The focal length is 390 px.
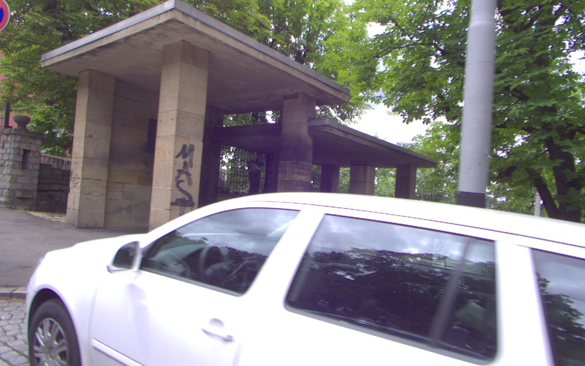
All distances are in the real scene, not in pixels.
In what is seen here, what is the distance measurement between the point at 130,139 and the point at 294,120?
363 cm

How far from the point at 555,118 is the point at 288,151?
4696 millimetres

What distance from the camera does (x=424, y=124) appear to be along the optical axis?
11194mm

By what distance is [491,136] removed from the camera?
3312mm

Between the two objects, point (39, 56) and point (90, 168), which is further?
point (39, 56)

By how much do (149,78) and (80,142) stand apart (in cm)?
179

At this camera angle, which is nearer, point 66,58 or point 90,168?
point 66,58

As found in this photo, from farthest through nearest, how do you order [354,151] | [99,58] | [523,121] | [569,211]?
1. [354,151]
2. [569,211]
3. [523,121]
4. [99,58]

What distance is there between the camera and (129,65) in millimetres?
7228

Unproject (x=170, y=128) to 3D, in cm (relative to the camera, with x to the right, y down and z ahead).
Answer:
(-181, -78, 587)

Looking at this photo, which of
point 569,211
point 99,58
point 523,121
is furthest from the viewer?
point 569,211

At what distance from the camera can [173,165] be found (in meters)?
5.77

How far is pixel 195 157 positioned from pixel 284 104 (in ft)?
10.8

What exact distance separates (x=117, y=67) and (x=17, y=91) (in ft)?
15.1

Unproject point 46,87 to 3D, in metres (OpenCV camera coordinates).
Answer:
(-5.40, -2.02, 8.79)

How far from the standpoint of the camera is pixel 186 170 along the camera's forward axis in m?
5.92

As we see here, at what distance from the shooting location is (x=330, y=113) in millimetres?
17450

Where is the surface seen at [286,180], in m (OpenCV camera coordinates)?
(-0.11, -0.05, 8.14)

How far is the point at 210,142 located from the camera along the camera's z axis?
32.8 ft

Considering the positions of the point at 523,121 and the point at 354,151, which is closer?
the point at 523,121

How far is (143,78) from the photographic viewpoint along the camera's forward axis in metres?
8.00

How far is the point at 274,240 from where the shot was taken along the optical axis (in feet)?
10.7

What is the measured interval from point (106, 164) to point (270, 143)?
3.95m
